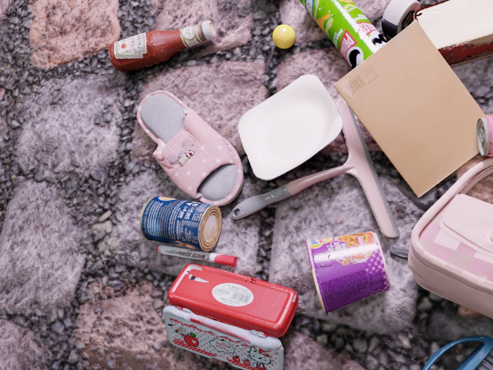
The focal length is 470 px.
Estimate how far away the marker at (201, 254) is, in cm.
77.6
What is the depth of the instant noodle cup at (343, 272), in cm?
65.9
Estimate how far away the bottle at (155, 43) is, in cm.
87.9
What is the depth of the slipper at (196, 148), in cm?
81.4
